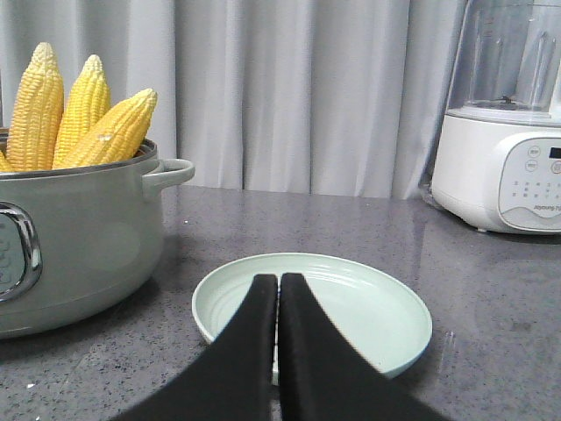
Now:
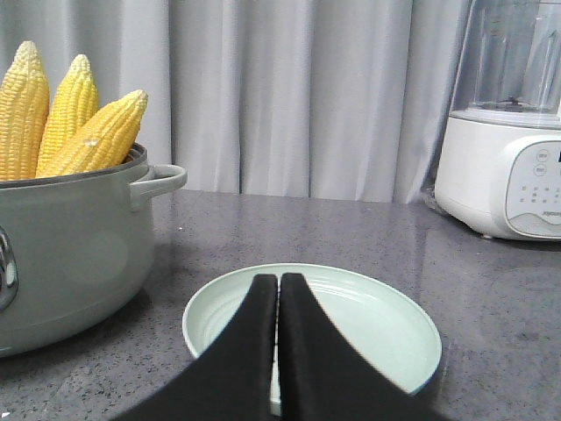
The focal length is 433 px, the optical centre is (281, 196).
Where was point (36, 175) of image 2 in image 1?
[53, 168]
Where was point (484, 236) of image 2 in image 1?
[478, 229]
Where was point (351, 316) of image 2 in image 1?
[348, 301]
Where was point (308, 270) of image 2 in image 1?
[309, 259]
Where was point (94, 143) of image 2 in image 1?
[108, 138]
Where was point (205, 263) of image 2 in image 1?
[211, 253]
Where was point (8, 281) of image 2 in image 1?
[33, 265]
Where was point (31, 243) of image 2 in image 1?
[54, 229]
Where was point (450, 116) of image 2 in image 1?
[447, 114]
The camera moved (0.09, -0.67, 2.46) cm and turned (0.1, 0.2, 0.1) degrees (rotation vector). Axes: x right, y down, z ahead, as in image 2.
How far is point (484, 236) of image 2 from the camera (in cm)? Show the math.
Match in image 1: (478, 229)
Lens distortion: small
Without the rotation = (478, 229) rotated by (-0.1, -0.2, -0.1) degrees = (476, 229)
Parallax in x = 476 - 484 = -8 px, too small to triangulate
Depth by eye ~ 64.5 cm
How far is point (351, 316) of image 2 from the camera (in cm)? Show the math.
Match in image 1: (348, 301)
Lens distortion: small
Without the rotation = (348, 301) rotated by (-0.1, -0.2, -0.1) degrees = (347, 302)
Parallax in y = 302 - 316 = -14 px
Pixels from centre = 302 - 196 = 106 px
Depth = (focal length * move down - pixels from centre * move ahead) / parallax = (433 * (-0.67) - 106 * 2.46) / (-14) = (-290.11 - 260.76) / (-14) = -550.87 / (-14) = 39.3 cm
